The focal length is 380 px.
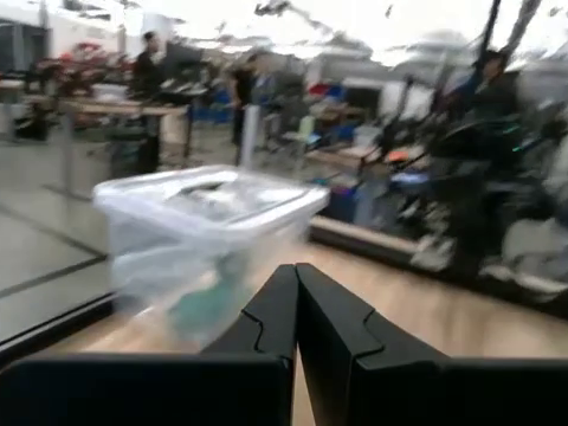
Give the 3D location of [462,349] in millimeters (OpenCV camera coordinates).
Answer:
(220, 170, 486)

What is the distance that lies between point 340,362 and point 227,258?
300 mm

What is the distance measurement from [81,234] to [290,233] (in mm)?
2606

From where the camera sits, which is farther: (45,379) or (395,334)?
(395,334)

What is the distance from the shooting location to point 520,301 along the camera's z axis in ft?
2.096

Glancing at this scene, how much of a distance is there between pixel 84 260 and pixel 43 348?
2.154 metres

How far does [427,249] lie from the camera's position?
724mm

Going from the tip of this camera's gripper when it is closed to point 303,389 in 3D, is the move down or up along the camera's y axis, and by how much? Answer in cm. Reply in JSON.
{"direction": "down", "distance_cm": 15.7}

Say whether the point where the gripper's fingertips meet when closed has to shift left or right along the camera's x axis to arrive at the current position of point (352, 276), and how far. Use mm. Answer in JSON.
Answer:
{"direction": "right", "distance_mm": 109}

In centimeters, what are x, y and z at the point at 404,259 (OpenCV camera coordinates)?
(22.0, 8.7, 72.2)

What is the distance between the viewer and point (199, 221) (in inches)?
13.76

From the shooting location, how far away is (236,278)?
39.4cm

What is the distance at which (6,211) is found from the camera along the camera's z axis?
9.393 ft

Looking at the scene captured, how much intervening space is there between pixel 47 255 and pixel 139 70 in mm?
2205

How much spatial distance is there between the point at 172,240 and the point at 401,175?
378 mm

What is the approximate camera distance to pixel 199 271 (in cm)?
36.7

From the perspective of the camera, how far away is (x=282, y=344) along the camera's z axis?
0.062m

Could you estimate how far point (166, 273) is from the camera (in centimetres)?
38.2

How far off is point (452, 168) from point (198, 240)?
361 millimetres

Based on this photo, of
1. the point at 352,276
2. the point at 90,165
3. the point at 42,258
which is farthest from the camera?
the point at 90,165

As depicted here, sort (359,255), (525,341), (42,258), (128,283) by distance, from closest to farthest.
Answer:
(128,283) → (525,341) → (359,255) → (42,258)

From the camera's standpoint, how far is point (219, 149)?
4.485m

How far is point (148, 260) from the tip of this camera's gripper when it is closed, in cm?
30.8

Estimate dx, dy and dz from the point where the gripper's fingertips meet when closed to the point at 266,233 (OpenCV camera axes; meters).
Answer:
(-0.021, 0.001, 0.274)

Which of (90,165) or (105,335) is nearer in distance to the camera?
(105,335)

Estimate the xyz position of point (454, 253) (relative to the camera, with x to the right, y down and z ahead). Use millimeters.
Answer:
(301, 73, 695)

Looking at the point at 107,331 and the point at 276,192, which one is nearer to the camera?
the point at 107,331
